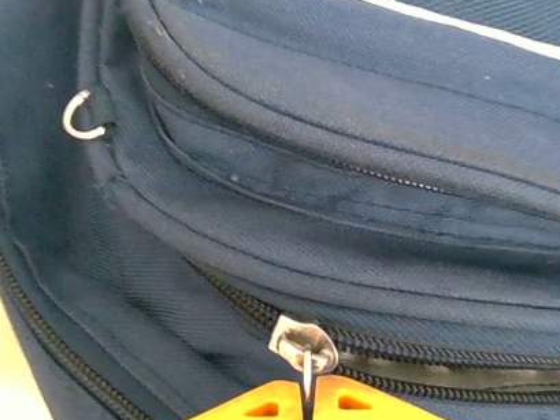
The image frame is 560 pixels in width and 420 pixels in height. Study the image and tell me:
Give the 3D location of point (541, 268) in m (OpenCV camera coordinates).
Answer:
(0.062, 0.014, 0.124)

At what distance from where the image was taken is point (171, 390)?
0.436 feet

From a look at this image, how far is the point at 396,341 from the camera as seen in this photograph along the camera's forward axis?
0.11m

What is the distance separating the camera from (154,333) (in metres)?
0.14

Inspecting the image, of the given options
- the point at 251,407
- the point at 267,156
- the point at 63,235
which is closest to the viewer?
the point at 251,407

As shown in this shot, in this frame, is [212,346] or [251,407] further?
[212,346]

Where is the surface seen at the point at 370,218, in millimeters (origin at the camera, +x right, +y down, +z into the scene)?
(19, 2, 112)

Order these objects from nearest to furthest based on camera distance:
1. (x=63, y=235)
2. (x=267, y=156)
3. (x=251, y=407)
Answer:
(x=251, y=407) → (x=267, y=156) → (x=63, y=235)

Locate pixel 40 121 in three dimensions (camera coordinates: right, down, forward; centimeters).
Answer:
(-6.9, -2.6, 15.6)

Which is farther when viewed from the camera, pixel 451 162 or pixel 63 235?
pixel 63 235

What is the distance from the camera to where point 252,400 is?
0.08 m

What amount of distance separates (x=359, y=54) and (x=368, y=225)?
0.04 m

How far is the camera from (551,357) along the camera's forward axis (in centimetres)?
12.0

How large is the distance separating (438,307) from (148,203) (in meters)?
0.07

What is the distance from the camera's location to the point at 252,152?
0.11 meters

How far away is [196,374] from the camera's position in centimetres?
13.4

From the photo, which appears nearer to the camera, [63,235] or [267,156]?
[267,156]

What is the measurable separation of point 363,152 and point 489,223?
0.113 ft

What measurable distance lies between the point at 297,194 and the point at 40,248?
0.08 metres

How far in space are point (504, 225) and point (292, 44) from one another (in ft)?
0.20

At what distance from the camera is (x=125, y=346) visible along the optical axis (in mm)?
137

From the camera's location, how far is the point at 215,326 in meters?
0.13
